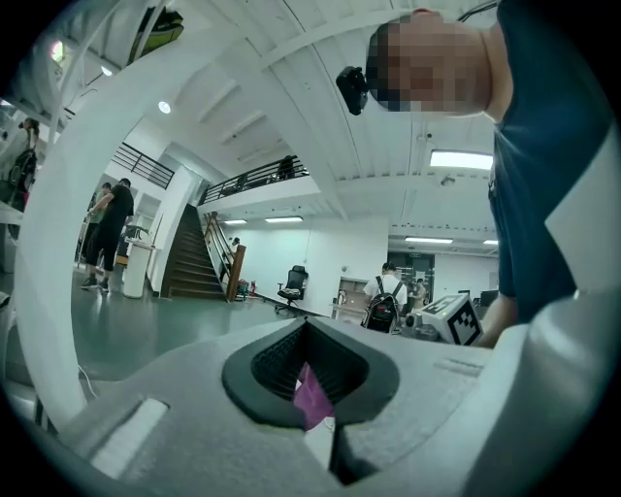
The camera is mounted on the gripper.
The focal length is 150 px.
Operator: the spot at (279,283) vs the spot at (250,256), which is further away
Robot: the spot at (250,256)
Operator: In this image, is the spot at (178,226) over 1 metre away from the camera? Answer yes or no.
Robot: yes
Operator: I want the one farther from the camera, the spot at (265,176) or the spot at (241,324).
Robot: the spot at (265,176)
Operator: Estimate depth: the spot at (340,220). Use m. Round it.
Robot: 3.6 metres
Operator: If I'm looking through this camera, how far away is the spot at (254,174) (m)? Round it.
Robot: 4.0 metres
